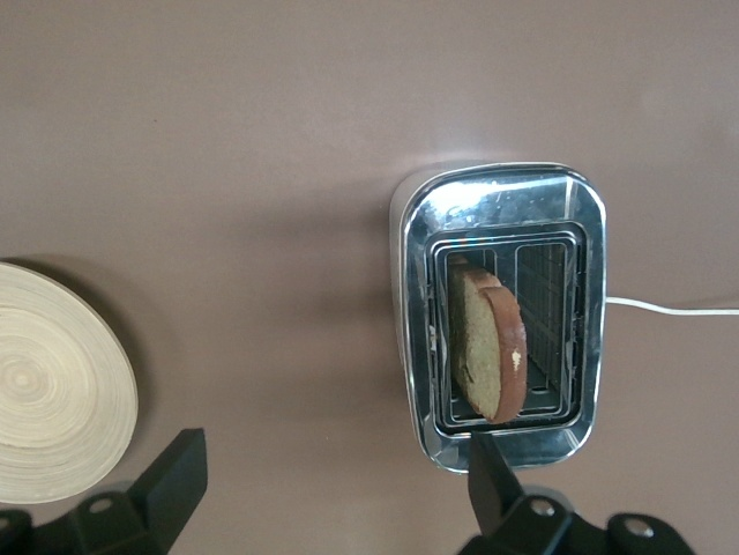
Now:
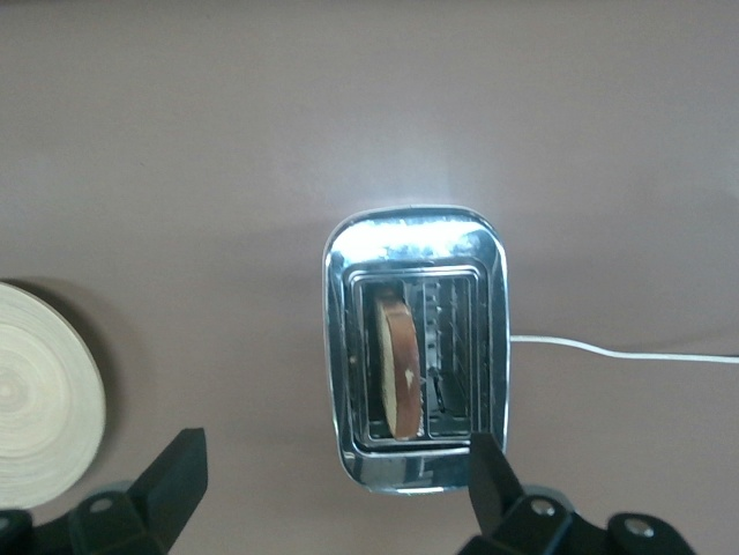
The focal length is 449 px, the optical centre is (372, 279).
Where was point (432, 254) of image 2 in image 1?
[527, 219]
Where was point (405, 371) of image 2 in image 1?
[513, 353]
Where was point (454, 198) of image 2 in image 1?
[512, 150]
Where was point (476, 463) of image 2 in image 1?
on the gripper
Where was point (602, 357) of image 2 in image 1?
[658, 315]
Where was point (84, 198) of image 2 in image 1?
[91, 162]
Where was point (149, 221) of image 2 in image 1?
[168, 187]
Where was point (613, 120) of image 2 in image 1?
[687, 56]
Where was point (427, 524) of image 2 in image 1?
hidden
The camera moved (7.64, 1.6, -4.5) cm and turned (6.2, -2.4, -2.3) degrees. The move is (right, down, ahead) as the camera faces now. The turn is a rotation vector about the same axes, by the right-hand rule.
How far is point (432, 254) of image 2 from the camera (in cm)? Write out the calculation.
Same point in image 1: (527, 219)
Lens distortion: small
Without the rotation = (527, 219) rotated by (-6.2, 2.4, 2.3) degrees = (548, 274)
Disparity in x = 548 - 432 = 116 px
Pixels from centre = 548 - 372 = 176 px
Depth = (focal length * move right - pixels from centre * move ahead) / disparity = (449 * 7.64 - 176 * (-4.5)) / 116 = (3430.36 - (-792)) / 116 = 4222.36 / 116 = 36.4 cm
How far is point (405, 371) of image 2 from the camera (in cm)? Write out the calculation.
Same point in image 1: (513, 353)
Lens distortion: small
Without the rotation = (513, 353) rotated by (-6.2, 2.4, 2.3) degrees = (534, 412)
Disparity in x = 534 - 405 = 129 px
Pixels from centre = 534 - 372 = 162 px
Depth = (focal length * move right - pixels from centre * move ahead) / disparity = (449 * 7.64 - 162 * (-4.5)) / 129 = (3430.36 - (-729)) / 129 = 4159.36 / 129 = 32.2 cm
